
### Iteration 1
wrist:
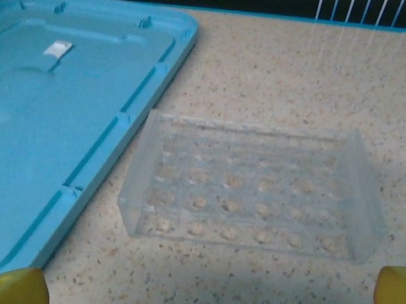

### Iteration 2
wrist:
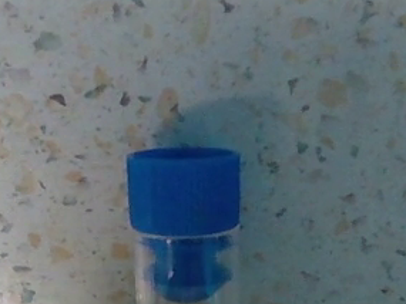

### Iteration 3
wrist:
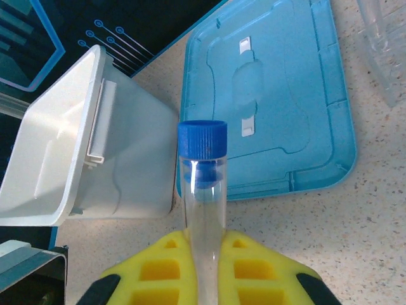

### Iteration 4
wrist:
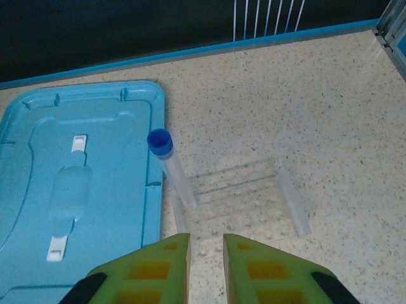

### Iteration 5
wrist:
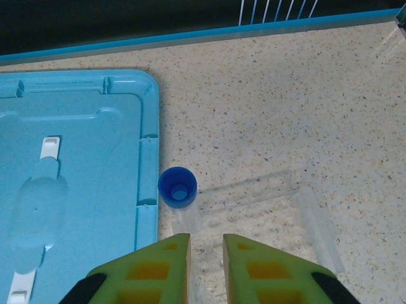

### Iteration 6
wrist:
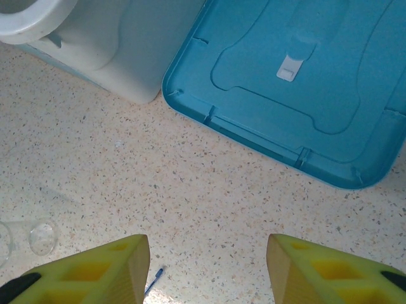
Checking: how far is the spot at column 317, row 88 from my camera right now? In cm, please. Approx. 25.5 centimeters.
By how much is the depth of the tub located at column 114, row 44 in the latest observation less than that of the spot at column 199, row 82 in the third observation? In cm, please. 24.7 centimeters.
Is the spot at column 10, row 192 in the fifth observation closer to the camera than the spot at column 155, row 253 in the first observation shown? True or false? False.
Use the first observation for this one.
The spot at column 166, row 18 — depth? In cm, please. Approx. 36.5 centimeters.
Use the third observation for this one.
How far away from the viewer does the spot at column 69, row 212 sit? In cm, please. Approx. 25.5 centimeters.
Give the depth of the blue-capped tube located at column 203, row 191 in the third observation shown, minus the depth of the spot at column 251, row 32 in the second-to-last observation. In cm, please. -28.7 centimeters.
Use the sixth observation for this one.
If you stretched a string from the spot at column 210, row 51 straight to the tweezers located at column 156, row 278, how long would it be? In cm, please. Approx. 25.9 centimeters.
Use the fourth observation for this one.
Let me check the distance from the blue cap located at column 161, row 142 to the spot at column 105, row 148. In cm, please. Approx. 21.4 centimeters.
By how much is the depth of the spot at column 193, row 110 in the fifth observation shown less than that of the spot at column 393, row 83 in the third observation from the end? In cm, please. 5.9 centimeters.
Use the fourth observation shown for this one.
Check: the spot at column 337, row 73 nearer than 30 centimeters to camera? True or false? False.
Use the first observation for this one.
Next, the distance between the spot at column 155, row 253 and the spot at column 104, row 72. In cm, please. Approx. 18.2 centimeters.
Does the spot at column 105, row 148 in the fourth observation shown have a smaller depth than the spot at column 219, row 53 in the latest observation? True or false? False.
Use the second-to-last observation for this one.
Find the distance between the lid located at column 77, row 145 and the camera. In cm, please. Approx. 27.7 centimeters.
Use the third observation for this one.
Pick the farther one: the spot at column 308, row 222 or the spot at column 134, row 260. The spot at column 308, row 222.
